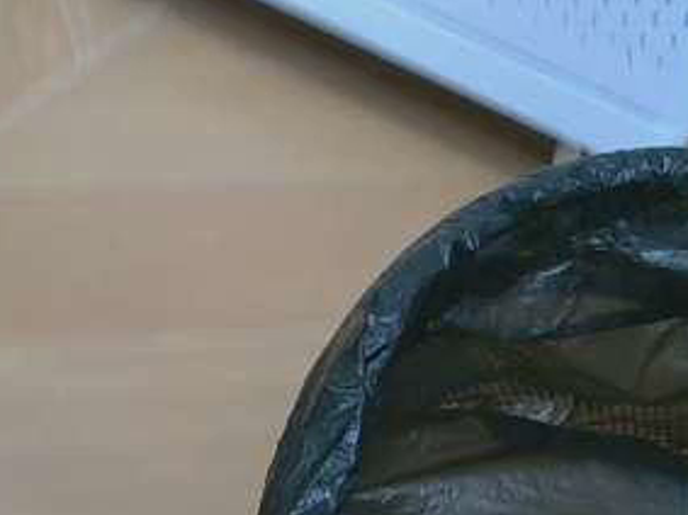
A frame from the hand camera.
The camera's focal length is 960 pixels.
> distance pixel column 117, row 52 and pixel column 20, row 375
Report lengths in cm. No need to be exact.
34 centimeters or so.
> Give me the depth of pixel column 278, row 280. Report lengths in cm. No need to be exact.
I'd say 65 centimeters.
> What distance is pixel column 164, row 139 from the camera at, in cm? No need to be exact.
I'd estimate 72 centimeters.
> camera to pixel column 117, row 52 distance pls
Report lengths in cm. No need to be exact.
Approximately 78 centimeters.
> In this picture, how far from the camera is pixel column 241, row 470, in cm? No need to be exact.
About 53 centimeters.
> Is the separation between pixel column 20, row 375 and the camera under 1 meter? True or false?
true
